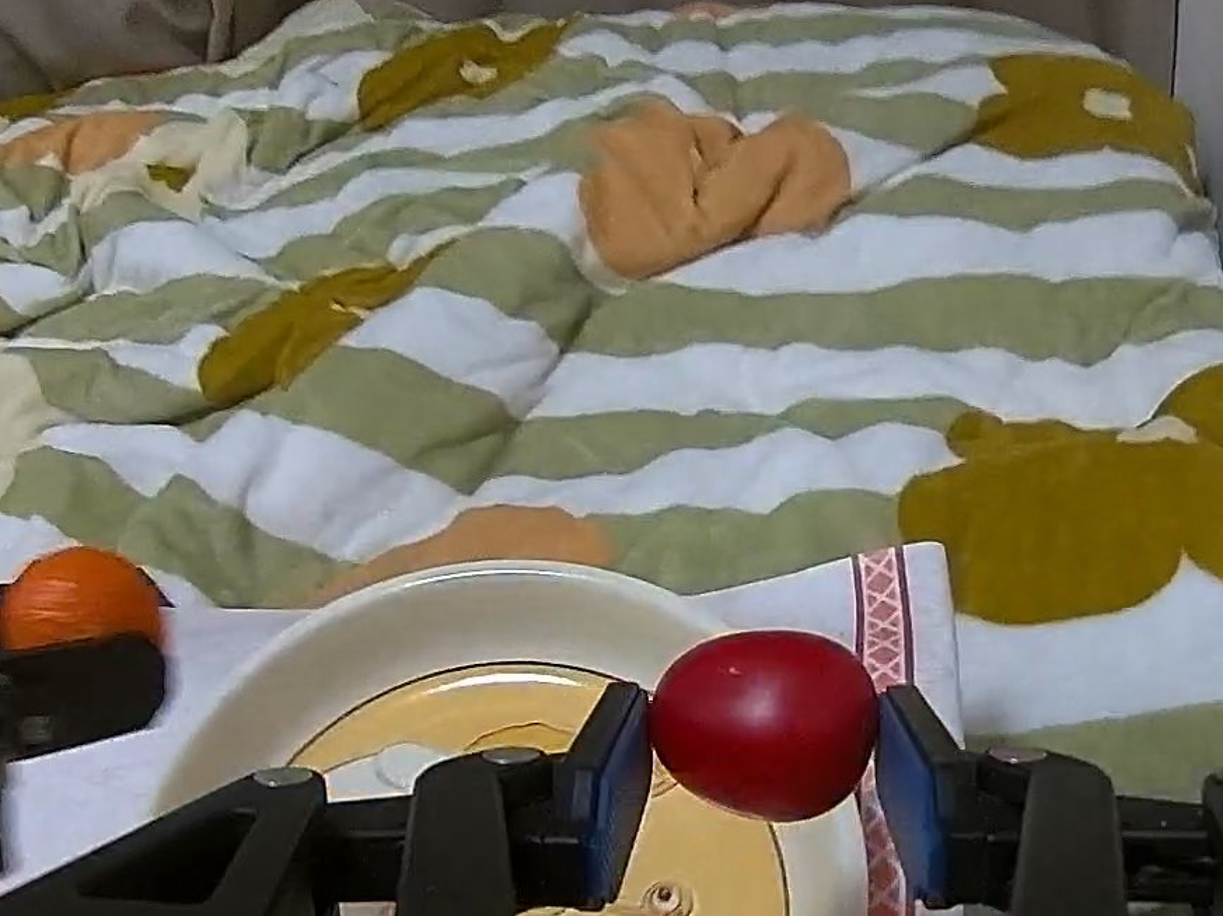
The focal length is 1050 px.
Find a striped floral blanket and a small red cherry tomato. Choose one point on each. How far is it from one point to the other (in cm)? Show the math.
Striped floral blanket: at (706, 297), depth ~ 76.4 cm
Small red cherry tomato: at (759, 722), depth ~ 13.2 cm
Difference in the image plane ~ 15.8 cm
Depth difference = 76.4 - 13.2 = 63.2 cm
Total distance = sqrt(difference in the image plane**2 + depth difference**2) = sqrt(15.8**2 + 63.2**2) = 65.1 cm
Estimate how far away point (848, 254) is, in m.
0.772
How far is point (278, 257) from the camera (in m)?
0.836
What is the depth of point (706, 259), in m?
0.791
